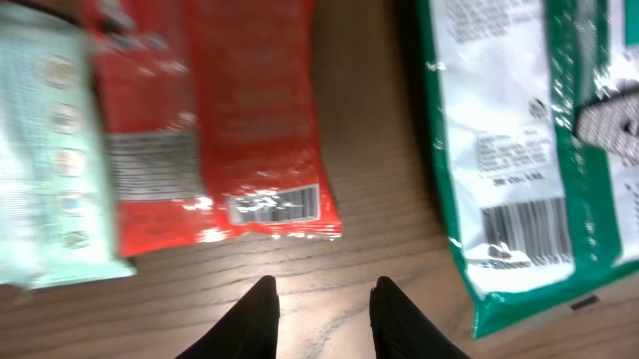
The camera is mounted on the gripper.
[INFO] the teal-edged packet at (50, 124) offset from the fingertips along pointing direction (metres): 0.058
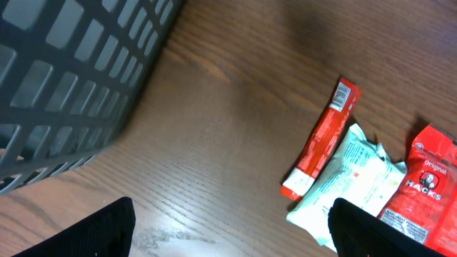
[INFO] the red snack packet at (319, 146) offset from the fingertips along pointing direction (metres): 0.161
